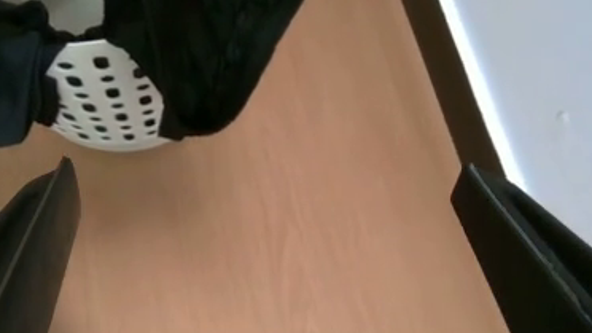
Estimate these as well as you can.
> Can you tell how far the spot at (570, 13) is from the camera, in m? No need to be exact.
0.61
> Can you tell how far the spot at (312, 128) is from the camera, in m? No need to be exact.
0.81
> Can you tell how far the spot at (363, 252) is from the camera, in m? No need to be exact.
0.76
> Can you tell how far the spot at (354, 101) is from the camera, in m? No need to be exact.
0.84
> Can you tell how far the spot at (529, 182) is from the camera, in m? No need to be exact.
0.72
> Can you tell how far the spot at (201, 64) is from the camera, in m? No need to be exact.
0.43
